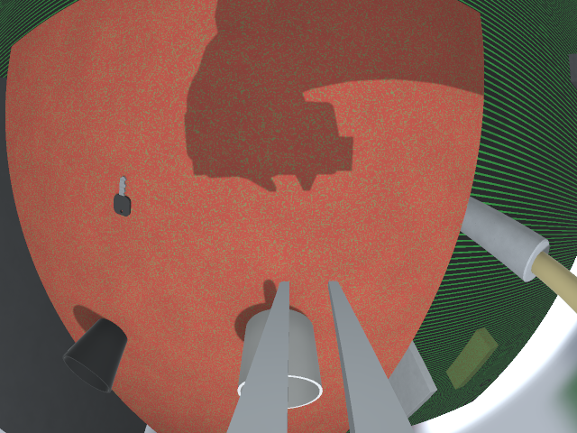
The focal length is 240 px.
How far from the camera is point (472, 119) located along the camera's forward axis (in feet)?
0.626

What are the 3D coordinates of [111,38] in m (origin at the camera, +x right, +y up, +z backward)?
(-0.186, 0.187, -0.147)

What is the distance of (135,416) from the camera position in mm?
693

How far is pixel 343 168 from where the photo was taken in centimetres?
21.1

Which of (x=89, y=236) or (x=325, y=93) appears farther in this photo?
(x=89, y=236)

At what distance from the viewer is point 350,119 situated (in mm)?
194

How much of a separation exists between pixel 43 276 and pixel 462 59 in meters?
0.699

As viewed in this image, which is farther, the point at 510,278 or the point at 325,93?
the point at 510,278

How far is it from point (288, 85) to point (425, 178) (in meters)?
0.164

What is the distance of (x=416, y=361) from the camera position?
121.0cm

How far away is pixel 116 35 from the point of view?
0.482ft

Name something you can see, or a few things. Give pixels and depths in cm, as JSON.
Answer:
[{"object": "cup", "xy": [97, 354], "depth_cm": 21.8}, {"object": "mug", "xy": [297, 357], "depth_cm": 20.6}, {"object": "key", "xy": [122, 199], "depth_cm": 21.0}]

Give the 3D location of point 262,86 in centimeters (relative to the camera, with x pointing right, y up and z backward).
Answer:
(-2.2, 11.2, -18.2)

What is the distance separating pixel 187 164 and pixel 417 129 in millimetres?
225

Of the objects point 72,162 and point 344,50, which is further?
point 72,162

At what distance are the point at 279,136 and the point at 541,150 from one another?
7.119 ft

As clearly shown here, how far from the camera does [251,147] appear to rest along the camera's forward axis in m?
0.202

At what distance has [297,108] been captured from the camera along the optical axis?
19.0cm
